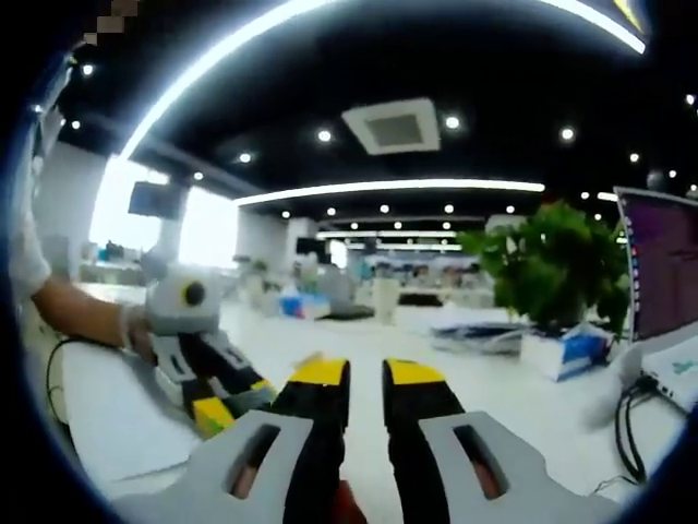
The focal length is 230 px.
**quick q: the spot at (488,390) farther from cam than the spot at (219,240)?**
no

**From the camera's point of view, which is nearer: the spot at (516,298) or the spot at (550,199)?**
the spot at (516,298)

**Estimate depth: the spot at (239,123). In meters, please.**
approximately 2.63 m

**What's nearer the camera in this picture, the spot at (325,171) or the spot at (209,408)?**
the spot at (209,408)

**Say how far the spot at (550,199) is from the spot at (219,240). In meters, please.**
approximately 7.47 m

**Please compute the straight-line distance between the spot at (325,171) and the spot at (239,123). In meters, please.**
approximately 1.91 m

